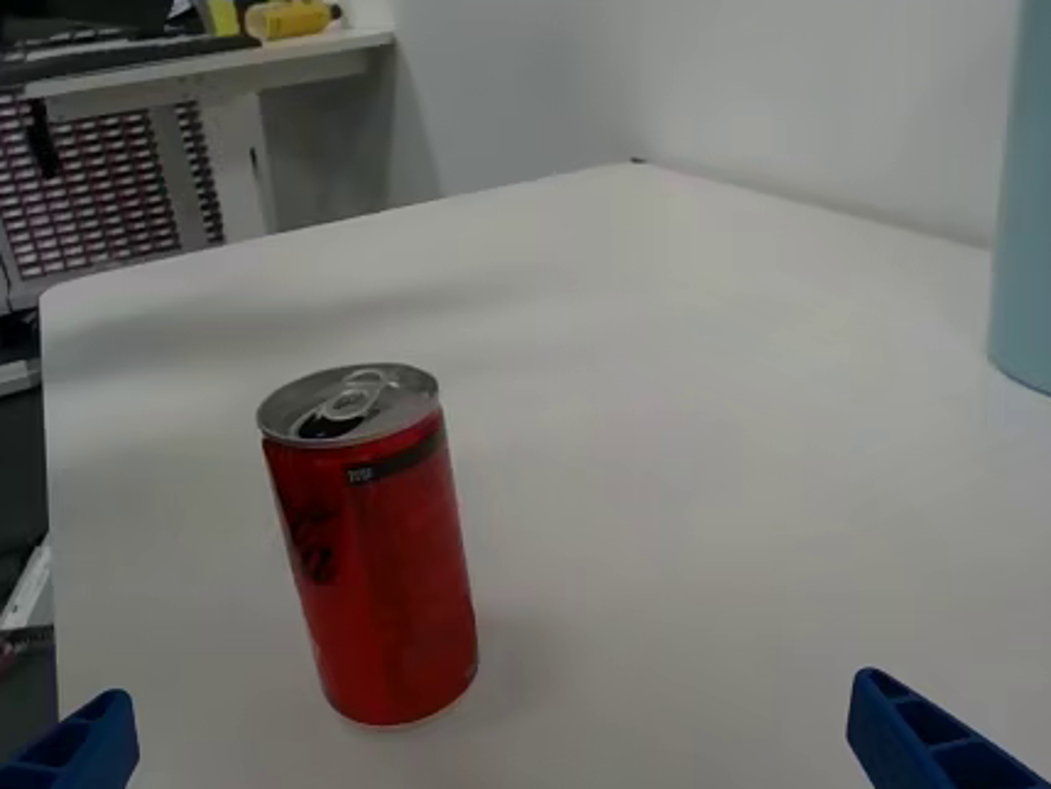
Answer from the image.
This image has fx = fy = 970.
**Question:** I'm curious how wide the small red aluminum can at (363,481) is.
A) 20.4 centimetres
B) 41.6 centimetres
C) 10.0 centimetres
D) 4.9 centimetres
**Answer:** D

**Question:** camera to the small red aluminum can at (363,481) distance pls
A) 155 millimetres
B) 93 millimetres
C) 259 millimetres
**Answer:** C

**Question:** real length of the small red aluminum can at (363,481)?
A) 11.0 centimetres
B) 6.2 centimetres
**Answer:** A

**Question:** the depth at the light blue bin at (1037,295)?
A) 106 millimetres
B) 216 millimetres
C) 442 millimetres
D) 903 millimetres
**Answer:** C

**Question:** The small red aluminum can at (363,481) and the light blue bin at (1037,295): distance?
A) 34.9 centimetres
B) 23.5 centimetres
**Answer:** A

